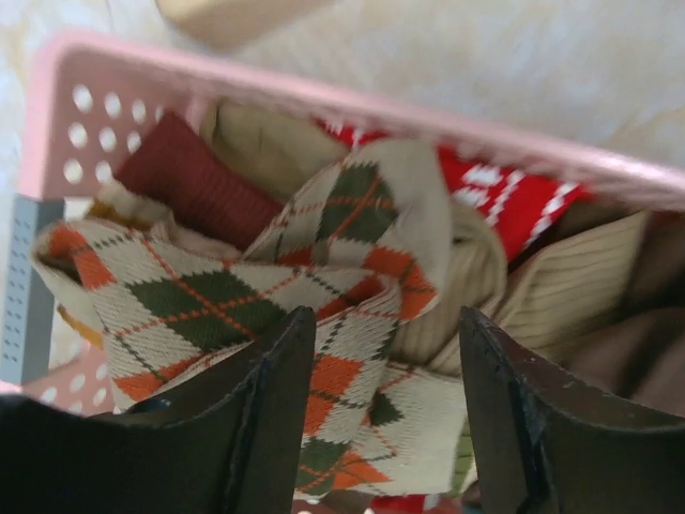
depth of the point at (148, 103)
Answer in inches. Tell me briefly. Maybe 8.7 in.
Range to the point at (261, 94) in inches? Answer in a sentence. Its depth is about 7.0 in.
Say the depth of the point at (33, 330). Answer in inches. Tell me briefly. Around 7.9 in.
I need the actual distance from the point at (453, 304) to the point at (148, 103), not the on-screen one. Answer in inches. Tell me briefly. About 6.6 in.
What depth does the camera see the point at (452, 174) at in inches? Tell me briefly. Close to 7.4 in.
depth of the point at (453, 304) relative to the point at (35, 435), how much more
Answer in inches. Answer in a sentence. The gap is 6.2 in.
